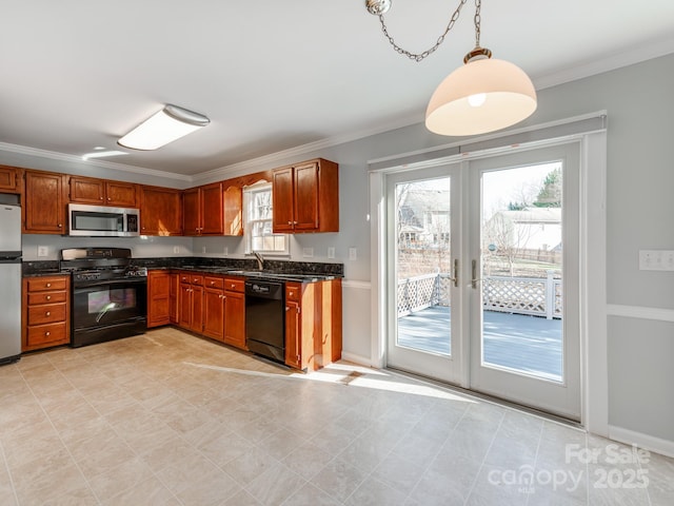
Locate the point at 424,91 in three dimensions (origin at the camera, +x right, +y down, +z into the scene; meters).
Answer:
(0.69, -1.27, 2.55)

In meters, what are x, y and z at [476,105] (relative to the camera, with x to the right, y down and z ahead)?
(0.54, -0.57, 1.25)

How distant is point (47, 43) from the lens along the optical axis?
1913 millimetres

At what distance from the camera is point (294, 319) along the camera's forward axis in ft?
10.6

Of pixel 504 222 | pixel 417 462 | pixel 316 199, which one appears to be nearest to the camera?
pixel 417 462

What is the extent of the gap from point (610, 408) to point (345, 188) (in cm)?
282

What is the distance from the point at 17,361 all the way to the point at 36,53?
327cm

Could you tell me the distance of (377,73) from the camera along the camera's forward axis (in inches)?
90.1

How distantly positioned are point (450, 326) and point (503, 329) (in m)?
0.44

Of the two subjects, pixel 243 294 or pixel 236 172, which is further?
pixel 236 172

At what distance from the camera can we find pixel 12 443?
2090 mm

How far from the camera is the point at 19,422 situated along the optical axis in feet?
7.65

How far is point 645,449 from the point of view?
202 cm

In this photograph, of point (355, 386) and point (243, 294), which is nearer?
point (355, 386)

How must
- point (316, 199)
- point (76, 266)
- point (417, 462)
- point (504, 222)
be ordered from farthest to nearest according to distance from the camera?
point (76, 266) > point (316, 199) > point (504, 222) > point (417, 462)

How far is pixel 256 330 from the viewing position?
142 inches

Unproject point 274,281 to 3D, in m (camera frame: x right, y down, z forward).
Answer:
(-0.66, 0.30, 3.39)

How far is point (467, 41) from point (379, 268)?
2.00 meters

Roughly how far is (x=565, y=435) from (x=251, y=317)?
2.95 metres

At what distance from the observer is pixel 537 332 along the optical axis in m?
2.53

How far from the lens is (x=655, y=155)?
1.98m

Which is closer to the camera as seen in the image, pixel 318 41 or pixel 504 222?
pixel 318 41

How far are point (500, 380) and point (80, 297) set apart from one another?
4.72 metres
